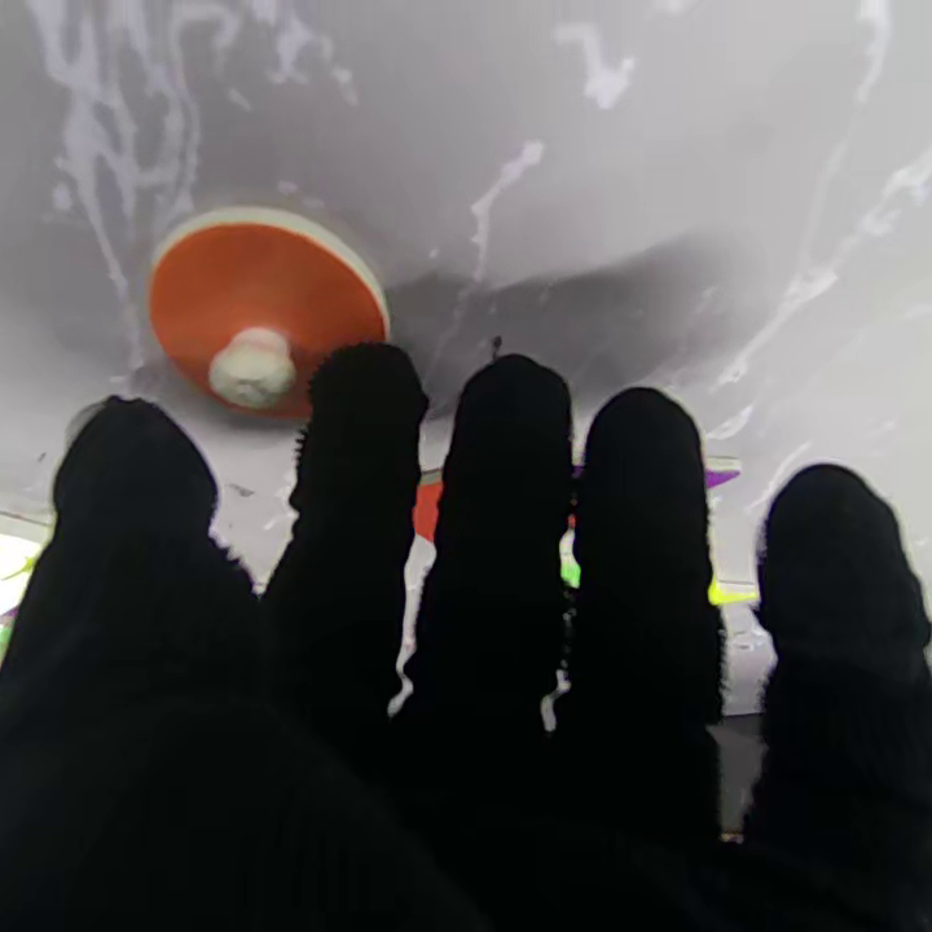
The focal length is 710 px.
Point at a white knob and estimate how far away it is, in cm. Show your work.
Pixel: (255, 366)
Edges: (224, 401), (286, 339)
Size in the image = sqrt((286 - 224)**2 + (401 - 339)**2) = 88 px
True size ~ 1.5 cm
Depth = focal length * true size / size in the image = 710 * 1.5 / 88 = 12.1 cm
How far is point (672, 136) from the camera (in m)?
0.085
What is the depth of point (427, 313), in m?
0.114
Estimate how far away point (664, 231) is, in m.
0.098
